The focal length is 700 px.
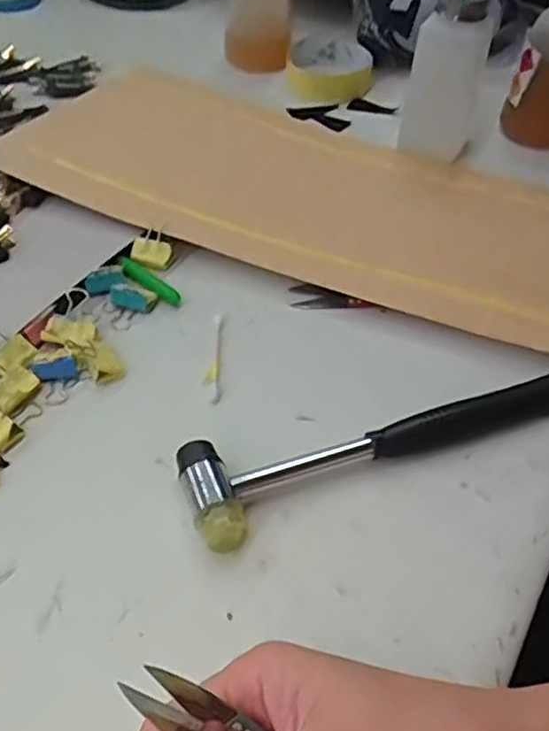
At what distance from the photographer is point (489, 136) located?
24.67 inches

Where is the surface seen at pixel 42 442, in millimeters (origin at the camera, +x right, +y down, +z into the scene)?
(-128, 43, 390)

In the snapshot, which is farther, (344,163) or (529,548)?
(344,163)

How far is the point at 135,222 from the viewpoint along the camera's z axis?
50.2 cm

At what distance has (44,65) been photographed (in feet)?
2.206

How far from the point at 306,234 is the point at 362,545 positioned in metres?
0.359

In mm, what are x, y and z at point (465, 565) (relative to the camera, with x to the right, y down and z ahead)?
(95, 100, 338)

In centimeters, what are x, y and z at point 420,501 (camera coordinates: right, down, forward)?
(7.6, 7.1, 35.7)

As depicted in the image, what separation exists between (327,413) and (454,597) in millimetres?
128

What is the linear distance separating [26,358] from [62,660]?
0.614 ft

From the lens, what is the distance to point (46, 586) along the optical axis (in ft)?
1.081

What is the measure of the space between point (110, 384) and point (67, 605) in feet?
0.460

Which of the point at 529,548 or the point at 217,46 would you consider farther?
the point at 217,46

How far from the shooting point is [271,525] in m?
0.348

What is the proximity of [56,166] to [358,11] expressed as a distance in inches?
13.63

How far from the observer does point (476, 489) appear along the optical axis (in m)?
0.368

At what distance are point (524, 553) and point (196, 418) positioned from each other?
0.632 feet

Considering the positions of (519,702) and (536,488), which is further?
(536,488)

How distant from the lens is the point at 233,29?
2.289 feet

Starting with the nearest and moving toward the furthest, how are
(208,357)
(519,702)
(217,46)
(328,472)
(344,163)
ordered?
(519,702)
(328,472)
(208,357)
(344,163)
(217,46)

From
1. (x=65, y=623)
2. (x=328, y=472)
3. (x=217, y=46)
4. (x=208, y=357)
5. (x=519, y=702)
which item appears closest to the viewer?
(x=519, y=702)

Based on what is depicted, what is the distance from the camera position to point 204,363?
1.413 feet

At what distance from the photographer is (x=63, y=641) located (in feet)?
1.021
